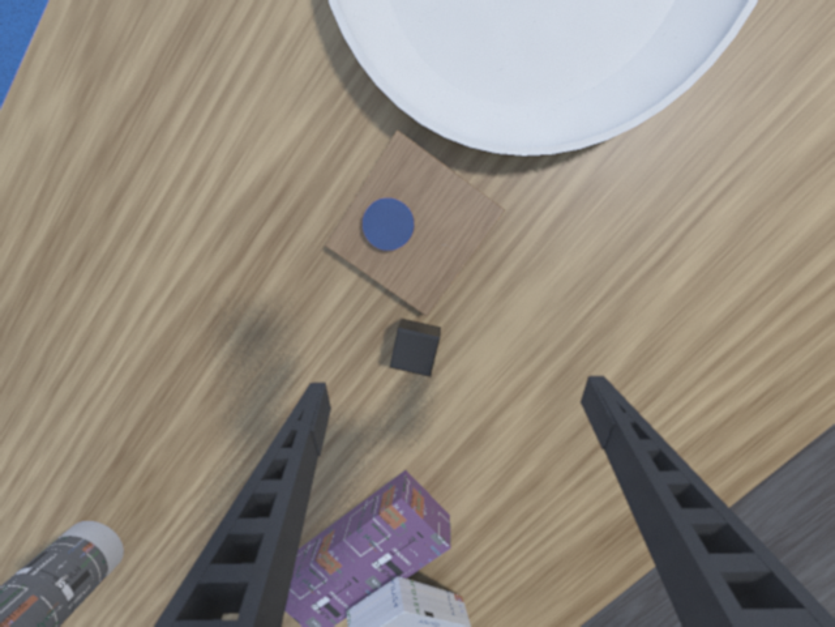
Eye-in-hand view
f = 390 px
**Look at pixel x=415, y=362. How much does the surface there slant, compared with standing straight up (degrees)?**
90 deg

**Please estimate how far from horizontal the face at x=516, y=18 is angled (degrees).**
0 deg

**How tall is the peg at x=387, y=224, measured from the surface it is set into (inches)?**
0.3 in

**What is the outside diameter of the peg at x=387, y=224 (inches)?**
1.1 in

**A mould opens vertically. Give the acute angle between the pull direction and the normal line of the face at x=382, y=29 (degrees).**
28 deg

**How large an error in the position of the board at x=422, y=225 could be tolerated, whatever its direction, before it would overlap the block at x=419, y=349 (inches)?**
0.3 in

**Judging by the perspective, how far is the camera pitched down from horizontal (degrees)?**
76 deg

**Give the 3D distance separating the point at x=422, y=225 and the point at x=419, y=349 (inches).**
2.8 in

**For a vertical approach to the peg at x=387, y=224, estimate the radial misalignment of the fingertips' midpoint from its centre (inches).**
2.4 in

